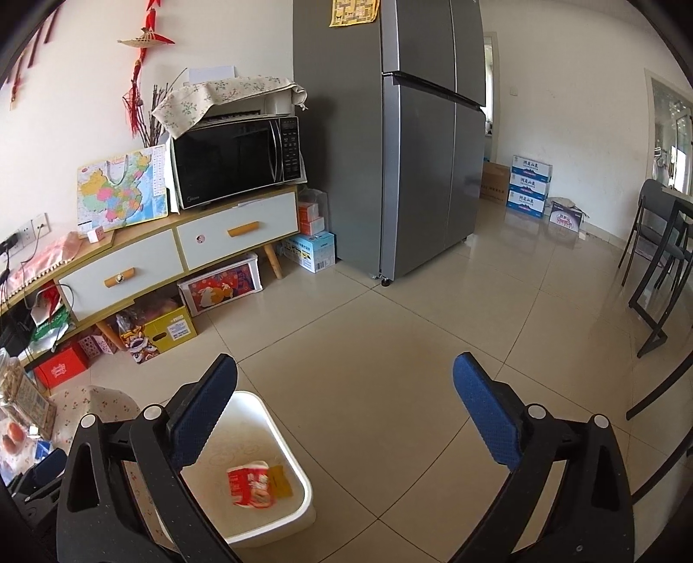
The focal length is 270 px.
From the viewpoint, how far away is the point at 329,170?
1066mm

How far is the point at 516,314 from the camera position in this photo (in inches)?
36.23

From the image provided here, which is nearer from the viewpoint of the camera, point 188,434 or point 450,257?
point 188,434

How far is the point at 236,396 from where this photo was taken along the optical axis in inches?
14.57

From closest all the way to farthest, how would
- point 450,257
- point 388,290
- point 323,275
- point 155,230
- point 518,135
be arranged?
point 155,230 → point 388,290 → point 323,275 → point 450,257 → point 518,135

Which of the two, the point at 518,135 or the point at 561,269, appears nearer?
the point at 561,269

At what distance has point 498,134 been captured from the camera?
229.1cm

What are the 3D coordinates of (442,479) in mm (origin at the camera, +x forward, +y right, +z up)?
(451, 215, -440)

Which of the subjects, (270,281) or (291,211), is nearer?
(291,211)

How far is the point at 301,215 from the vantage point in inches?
44.49

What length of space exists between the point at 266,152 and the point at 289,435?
2.872ft

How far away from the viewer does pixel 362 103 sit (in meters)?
0.800

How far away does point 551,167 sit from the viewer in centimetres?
191.9

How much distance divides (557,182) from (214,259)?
120.61 inches

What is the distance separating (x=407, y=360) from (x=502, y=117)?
9.593 ft

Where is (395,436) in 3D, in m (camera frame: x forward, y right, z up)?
(0.562, 0.118, -0.371)

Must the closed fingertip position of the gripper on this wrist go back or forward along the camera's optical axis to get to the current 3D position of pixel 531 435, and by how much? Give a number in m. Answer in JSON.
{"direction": "back", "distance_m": 0.074}

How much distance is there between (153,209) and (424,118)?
1.048 metres

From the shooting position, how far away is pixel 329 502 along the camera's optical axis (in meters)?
0.423

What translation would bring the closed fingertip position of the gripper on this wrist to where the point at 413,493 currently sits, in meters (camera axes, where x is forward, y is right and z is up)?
(0.301, 0.143, -0.418)

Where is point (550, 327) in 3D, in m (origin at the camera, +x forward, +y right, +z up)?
(0.835, 0.818, -0.178)

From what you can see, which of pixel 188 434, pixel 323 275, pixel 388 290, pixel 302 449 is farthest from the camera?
pixel 323 275

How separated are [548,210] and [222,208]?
281.4 centimetres

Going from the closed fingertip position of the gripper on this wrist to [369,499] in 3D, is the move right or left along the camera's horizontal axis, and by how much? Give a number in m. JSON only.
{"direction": "right", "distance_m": 0.047}

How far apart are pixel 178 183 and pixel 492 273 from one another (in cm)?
137.0

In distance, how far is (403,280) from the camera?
1.145 metres

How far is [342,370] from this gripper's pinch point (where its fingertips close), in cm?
65.9
